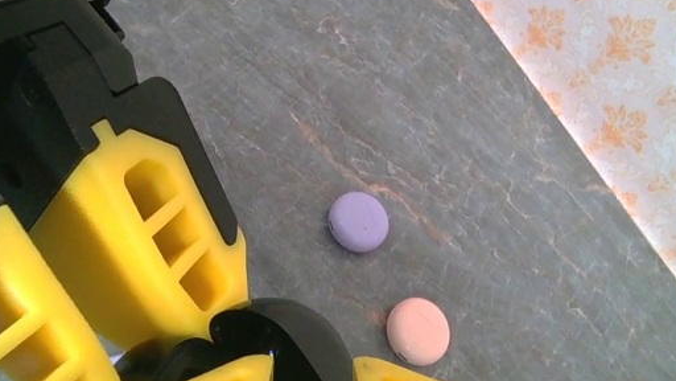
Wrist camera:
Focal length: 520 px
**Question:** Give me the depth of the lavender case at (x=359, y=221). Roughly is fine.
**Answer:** 16 inches

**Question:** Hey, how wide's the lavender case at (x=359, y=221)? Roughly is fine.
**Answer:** 2 inches

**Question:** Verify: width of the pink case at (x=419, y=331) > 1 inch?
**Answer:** Yes

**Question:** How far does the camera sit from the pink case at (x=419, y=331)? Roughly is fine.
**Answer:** 15 inches

